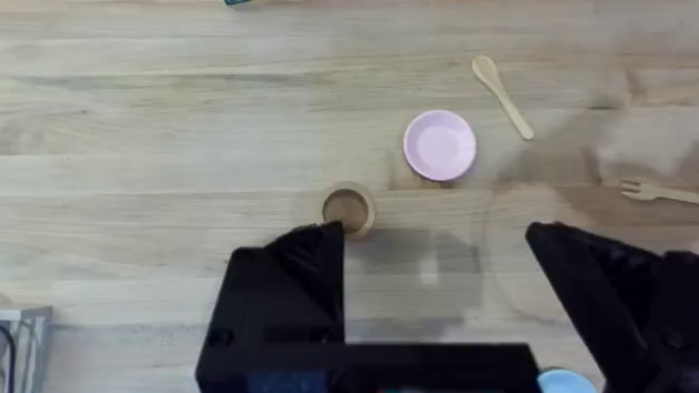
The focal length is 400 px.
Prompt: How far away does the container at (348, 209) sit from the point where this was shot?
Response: That's 16.5 in.

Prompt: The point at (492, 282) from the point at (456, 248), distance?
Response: Just about 2.1 in.

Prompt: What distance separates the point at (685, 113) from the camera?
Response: Approximately 18.4 in.

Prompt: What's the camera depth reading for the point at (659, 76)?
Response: Approximately 18.6 in.

